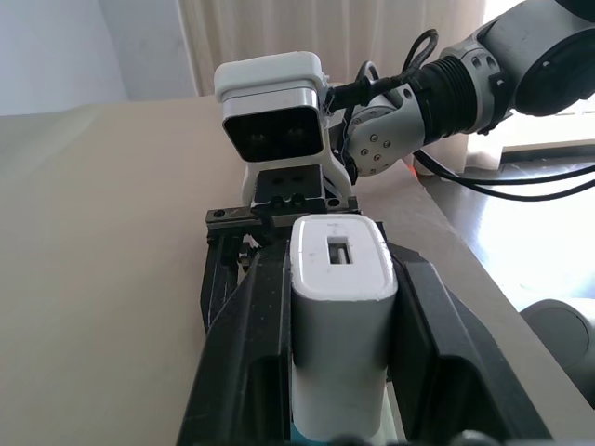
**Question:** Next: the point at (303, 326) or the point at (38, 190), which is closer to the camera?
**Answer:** the point at (303, 326)

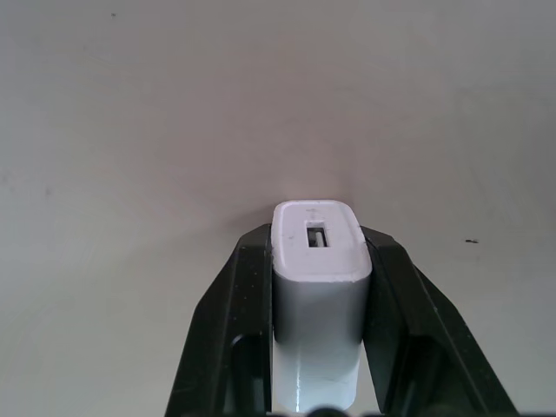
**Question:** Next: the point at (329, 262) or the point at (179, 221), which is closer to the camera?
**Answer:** the point at (329, 262)

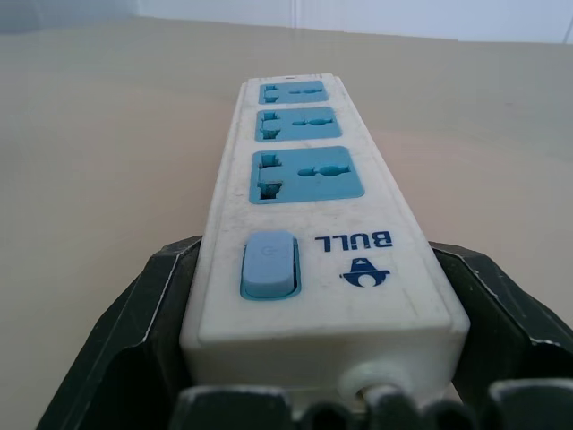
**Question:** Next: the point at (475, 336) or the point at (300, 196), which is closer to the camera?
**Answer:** the point at (475, 336)

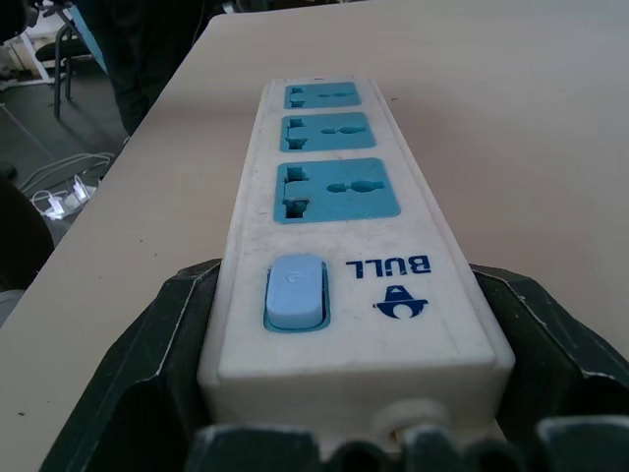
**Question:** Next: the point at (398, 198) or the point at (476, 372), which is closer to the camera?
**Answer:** the point at (476, 372)

